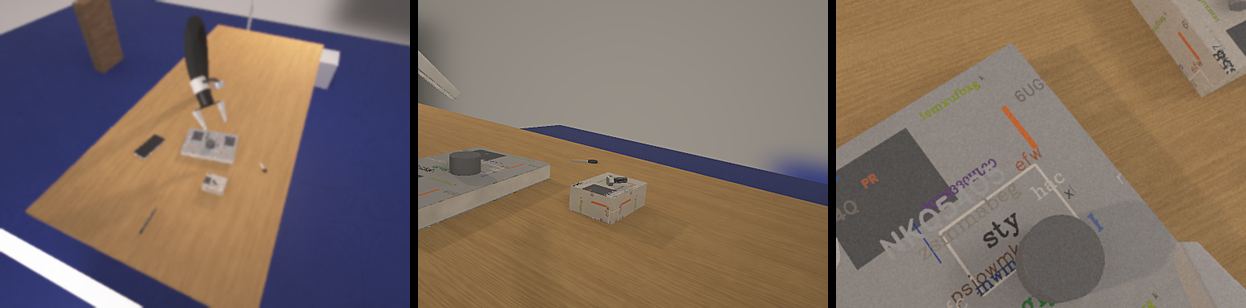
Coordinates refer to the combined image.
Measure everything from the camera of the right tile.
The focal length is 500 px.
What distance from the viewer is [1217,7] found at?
33.3 centimetres

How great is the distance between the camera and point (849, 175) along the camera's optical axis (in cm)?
26.2

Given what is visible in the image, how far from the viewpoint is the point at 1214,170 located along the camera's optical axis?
0.33 metres

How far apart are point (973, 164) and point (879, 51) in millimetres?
105

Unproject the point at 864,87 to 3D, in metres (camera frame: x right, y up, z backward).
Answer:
(-0.110, 0.041, -0.306)

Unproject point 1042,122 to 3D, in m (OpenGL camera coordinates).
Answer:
(0.001, 0.018, -0.293)

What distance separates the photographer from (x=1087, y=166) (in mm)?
289

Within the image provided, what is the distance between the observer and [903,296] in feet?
0.81

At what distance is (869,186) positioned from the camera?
10.31 inches

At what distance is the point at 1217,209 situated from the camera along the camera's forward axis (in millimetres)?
324

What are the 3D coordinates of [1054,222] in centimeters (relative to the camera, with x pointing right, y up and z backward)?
(0.6, -3.3, -25.0)

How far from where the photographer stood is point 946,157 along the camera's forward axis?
0.28 meters

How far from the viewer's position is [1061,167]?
28.6 cm
